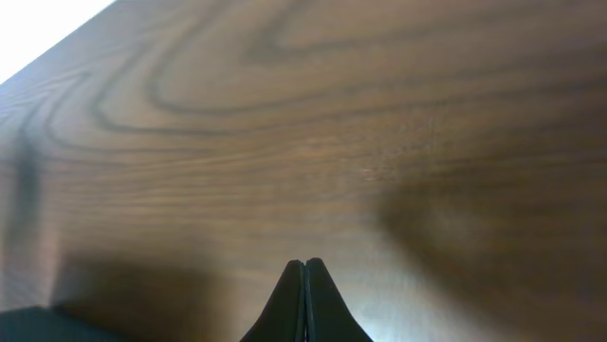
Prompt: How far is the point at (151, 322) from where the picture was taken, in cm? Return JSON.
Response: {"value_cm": 19.3}

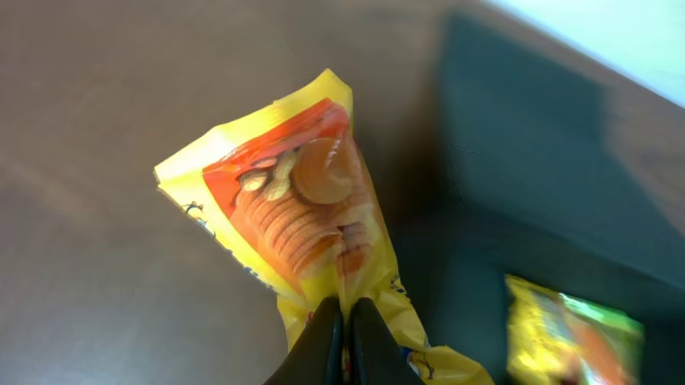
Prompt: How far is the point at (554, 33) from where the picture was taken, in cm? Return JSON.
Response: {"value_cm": 36.2}

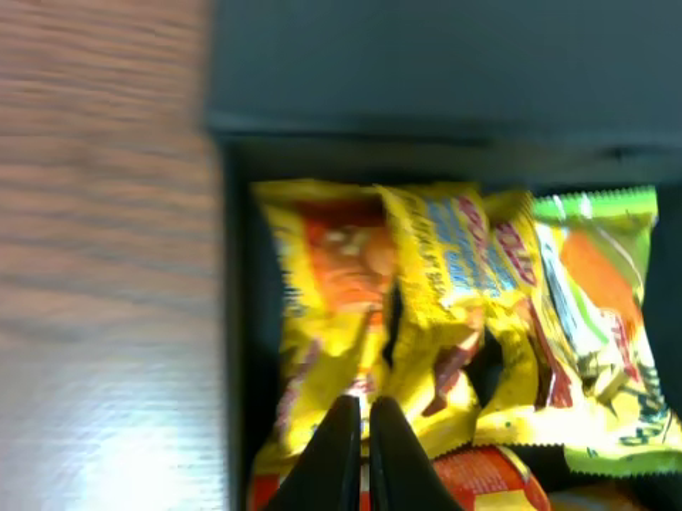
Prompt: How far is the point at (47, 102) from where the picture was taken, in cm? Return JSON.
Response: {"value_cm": 18.6}

